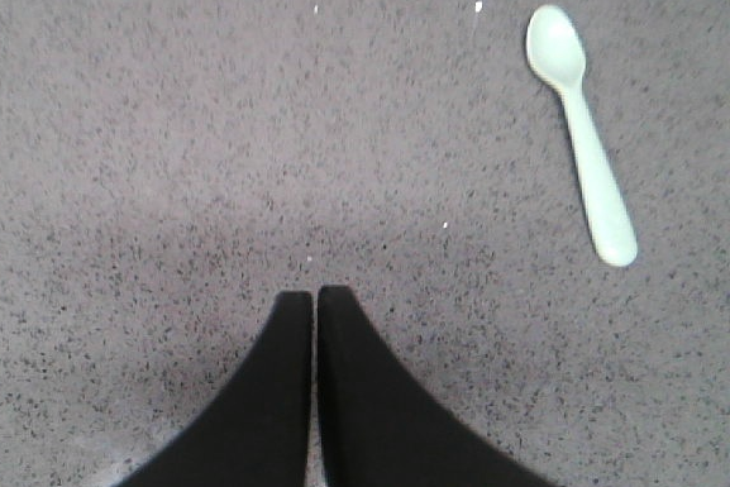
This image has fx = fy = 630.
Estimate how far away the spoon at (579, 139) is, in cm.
37.0
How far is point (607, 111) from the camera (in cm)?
37.3
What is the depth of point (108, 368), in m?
0.312
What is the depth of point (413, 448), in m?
0.068
